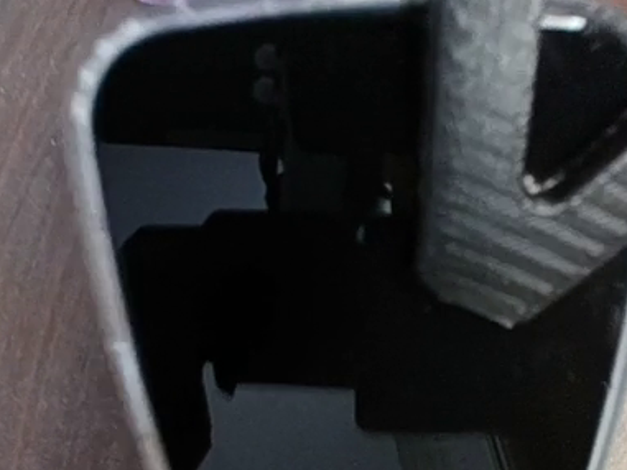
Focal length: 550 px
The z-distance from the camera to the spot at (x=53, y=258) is 313 millimeters.
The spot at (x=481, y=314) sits 69 millimeters from the camera.
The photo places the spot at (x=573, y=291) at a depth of 66 millimeters.
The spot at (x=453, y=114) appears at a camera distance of 55 millimeters.
